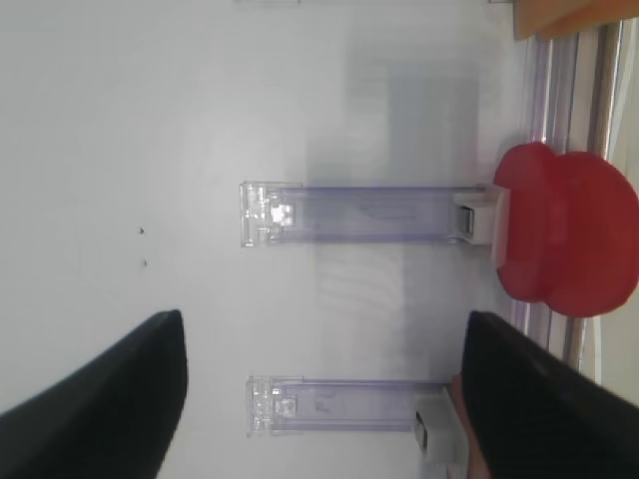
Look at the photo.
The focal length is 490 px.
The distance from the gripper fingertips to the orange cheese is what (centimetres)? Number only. 20.6
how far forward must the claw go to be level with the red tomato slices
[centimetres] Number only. 9.2
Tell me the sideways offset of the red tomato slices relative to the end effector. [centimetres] right 10.5
